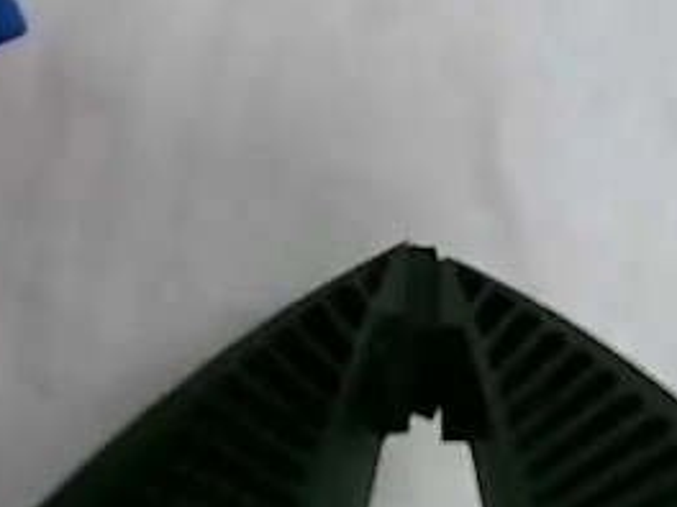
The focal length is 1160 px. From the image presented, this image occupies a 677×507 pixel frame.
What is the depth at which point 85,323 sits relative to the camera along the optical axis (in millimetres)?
150

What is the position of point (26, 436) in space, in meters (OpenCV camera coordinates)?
(-0.038, 0.022, 0.152)

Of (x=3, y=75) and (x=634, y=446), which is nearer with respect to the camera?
(x=634, y=446)

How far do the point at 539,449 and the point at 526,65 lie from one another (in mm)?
57

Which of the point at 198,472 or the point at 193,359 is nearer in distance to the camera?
the point at 198,472

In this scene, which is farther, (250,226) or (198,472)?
(250,226)

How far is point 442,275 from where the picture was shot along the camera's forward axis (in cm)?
12.6

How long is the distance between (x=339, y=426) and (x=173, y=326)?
0.05 m

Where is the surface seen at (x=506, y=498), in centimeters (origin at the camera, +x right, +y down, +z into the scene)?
(1.3, 1.9, 9.4)

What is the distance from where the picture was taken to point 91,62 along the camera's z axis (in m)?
0.15

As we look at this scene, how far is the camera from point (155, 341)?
0.15m

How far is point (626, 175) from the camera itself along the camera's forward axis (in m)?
0.14

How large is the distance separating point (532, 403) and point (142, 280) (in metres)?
0.06

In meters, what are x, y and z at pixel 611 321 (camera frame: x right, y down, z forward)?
(0.033, 0.008, 0.140)

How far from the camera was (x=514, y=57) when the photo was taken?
0.14m

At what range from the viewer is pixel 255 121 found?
0.477 ft

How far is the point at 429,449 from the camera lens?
145 mm

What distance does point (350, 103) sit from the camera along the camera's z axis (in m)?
0.14

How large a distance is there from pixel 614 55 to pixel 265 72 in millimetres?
43

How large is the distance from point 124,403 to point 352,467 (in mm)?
52
